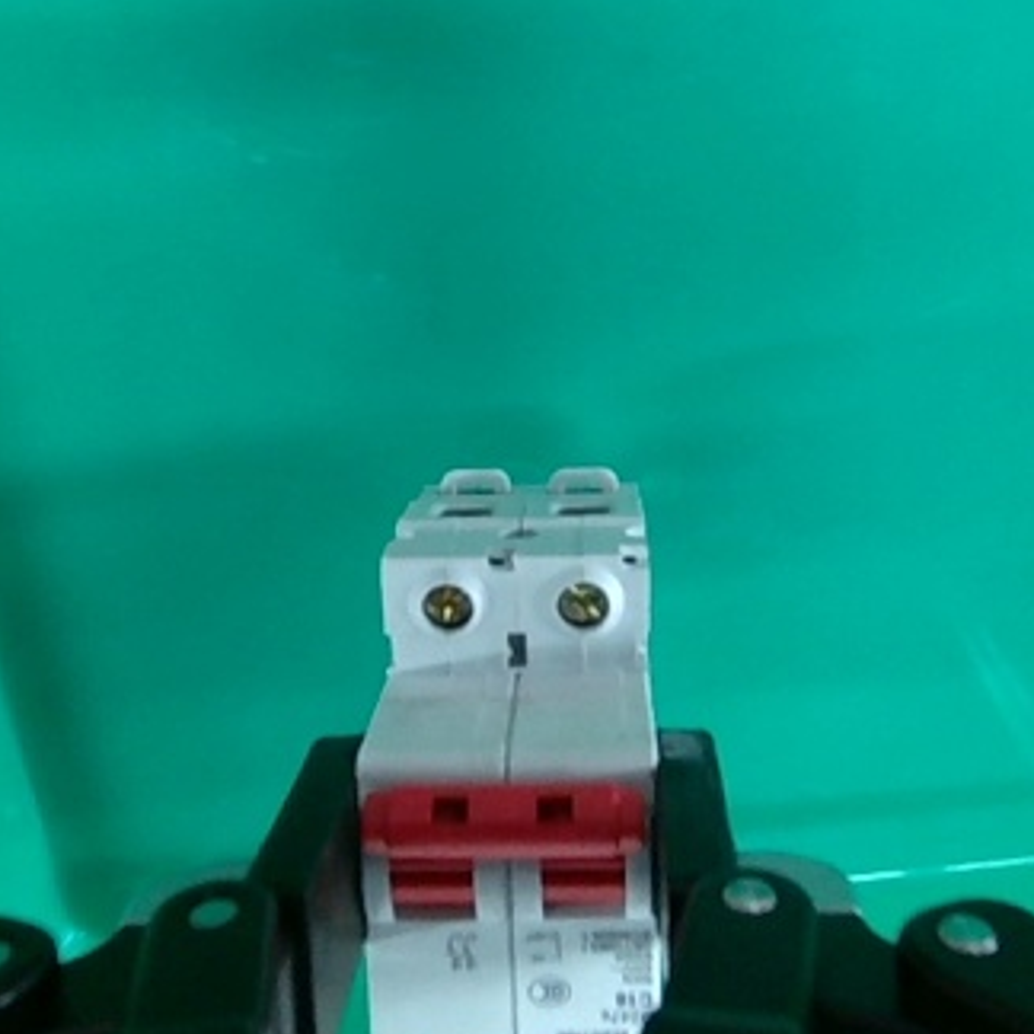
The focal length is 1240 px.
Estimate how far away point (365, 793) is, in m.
0.143
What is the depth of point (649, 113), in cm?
22.3
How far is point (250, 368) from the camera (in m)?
0.236
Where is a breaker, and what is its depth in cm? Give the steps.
Position in the image: (509, 741)
Opposite edges: (358, 783), (655, 772)
Apparent span = √((655 - 358)² + (783 - 772)²) = 297 px
True span ≈ 3.4 cm
Distance from the camera = focal length · true span / apparent span = 1240 · 3.4 / 297 = 14.2 cm
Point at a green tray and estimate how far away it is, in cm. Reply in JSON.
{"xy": [1019, 167], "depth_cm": 23.0}
